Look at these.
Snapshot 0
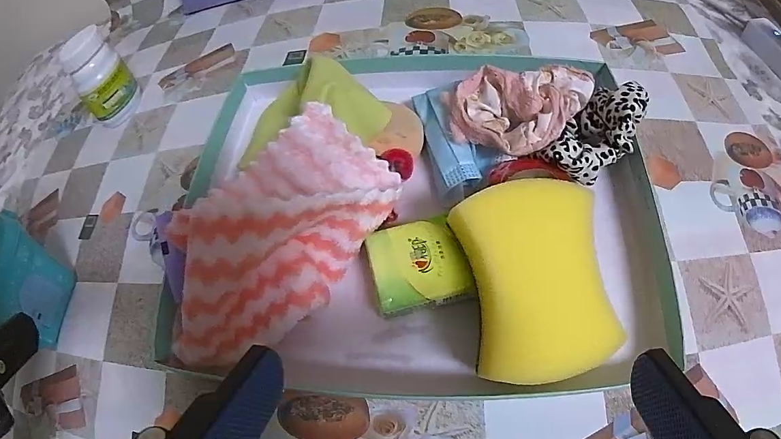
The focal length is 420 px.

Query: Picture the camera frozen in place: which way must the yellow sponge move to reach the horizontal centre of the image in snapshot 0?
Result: left
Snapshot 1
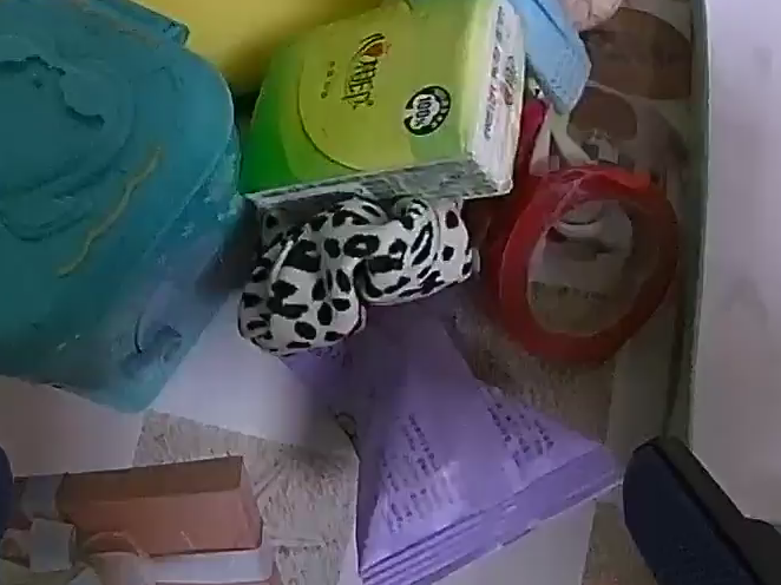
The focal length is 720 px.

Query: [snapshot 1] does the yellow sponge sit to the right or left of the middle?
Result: left
